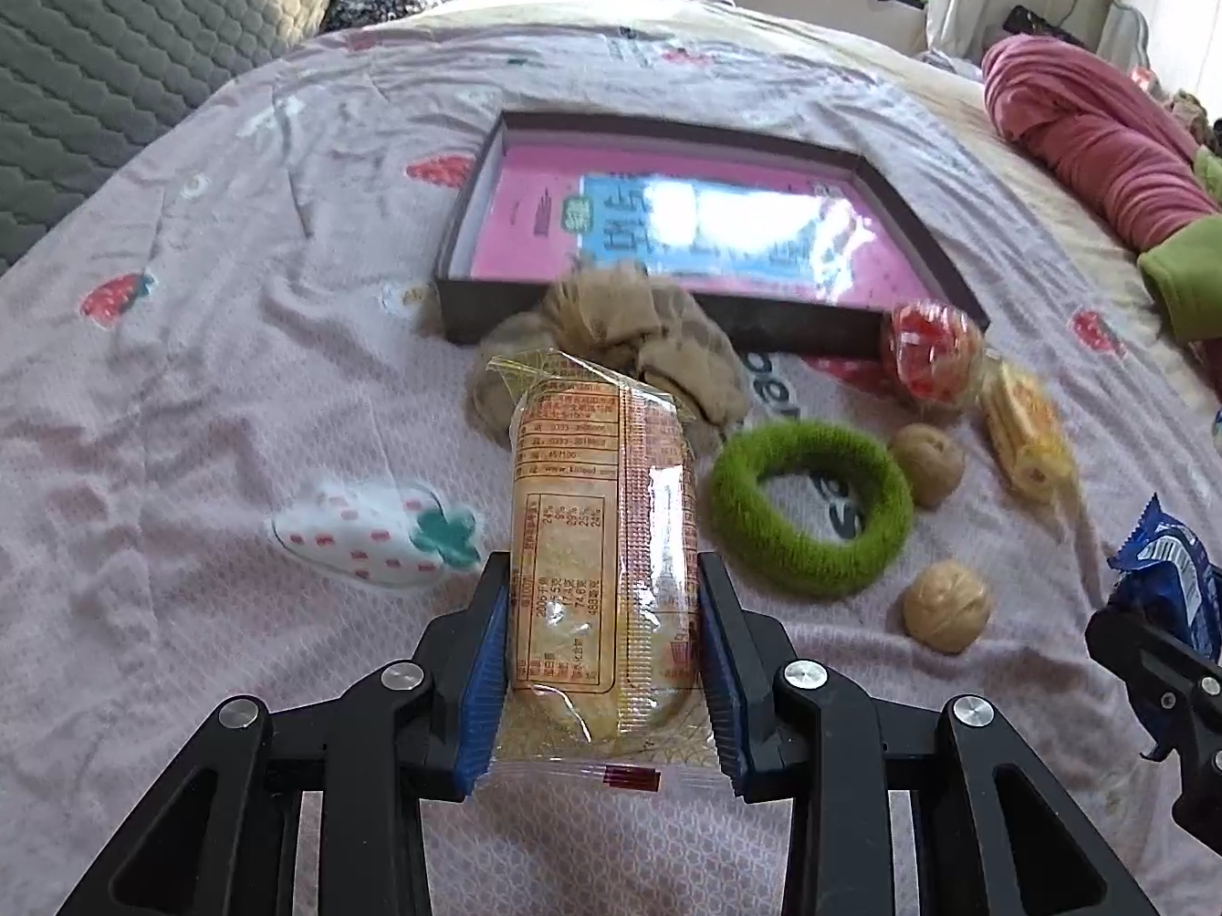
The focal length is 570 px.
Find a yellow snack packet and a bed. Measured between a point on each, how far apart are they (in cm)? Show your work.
Yellow snack packet: pixel (601, 554), depth ≈ 10.7 cm
Bed: pixel (161, 437), depth ≈ 19.4 cm
Difference across the image ≈ 20.0 cm
Depth difference = 19.4 - 10.7 = 8.7 cm
Distance = sqrt(difference across the image^2 + depth difference^2) = sqrt(20.0^2 + 8.7^2) = 21.8 cm
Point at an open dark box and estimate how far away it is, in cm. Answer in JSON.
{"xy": [472, 317], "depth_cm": 25.8}
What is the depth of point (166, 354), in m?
0.225
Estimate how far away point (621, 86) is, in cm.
49.8
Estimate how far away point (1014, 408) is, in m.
0.223
